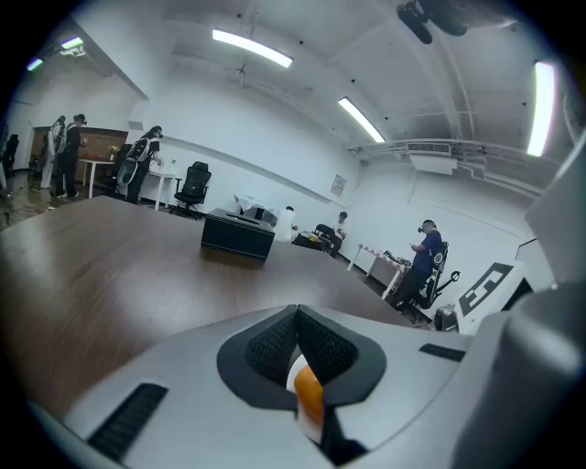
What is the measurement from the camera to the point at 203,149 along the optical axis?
101.87 inches

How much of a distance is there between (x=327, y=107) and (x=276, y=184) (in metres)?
2.36

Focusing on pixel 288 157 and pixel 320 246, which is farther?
pixel 288 157

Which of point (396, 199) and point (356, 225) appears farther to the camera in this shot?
point (356, 225)

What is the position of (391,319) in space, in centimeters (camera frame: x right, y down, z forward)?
(31.7, 28.3, 36.9)

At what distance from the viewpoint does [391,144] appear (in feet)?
9.28

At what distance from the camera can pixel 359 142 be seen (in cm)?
347.2

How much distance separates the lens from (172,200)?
2639 millimetres

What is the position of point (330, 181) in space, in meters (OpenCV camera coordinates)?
(1.088, -1.668, 4.147)

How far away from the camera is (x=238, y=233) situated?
1.350 ft

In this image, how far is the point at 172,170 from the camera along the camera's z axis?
2.44 meters

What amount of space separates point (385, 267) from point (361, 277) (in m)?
0.67

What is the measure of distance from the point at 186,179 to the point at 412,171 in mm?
5652

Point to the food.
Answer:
(309, 393)

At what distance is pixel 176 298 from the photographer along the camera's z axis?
0.634 ft

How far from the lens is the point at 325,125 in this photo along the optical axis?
10.666ft

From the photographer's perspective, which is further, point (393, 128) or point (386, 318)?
point (393, 128)

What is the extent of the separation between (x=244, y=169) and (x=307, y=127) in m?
2.09
